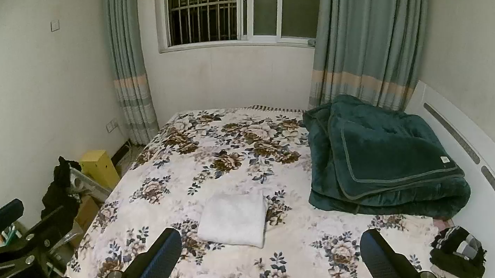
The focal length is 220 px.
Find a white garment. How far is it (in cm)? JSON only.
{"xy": [232, 218], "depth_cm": 85.2}
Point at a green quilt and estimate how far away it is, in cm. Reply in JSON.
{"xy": [379, 162], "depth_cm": 81.0}
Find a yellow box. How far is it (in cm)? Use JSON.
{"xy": [96, 163], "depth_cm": 129.4}
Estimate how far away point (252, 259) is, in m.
0.750
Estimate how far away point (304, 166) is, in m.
1.118
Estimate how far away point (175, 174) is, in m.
1.067
